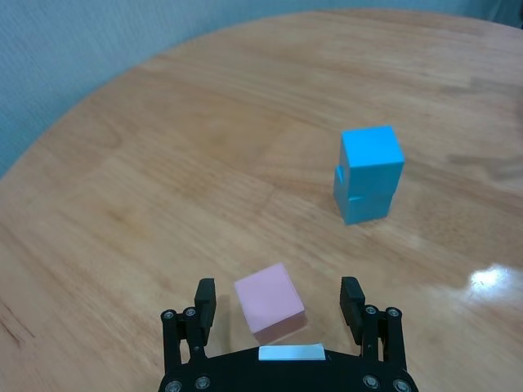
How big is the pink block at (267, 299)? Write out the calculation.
True size ≈ 4.0 cm
Opposite edges: (255, 273), (285, 335)
Size in the image = √((285 − 255)² + (335 − 273)²) = 69 px
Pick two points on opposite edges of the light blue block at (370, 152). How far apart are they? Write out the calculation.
True size ≈ 4.0 cm
Opposite edges: (367, 129), (376, 194)
Size in the image = √((376 − 367)² + (194 − 129)²) = 66 px
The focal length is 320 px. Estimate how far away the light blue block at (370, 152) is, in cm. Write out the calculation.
Depth = focal length × true size / size in the image = 320 × 4.0 / 66 = 19.4 cm
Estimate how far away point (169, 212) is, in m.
0.256
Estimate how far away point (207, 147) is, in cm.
29.5
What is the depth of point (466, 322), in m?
0.178
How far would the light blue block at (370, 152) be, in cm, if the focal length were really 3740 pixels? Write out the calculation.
Depth = focal length × true size / size in the image = 3740 × 4.0 / 66 = 226.7 cm
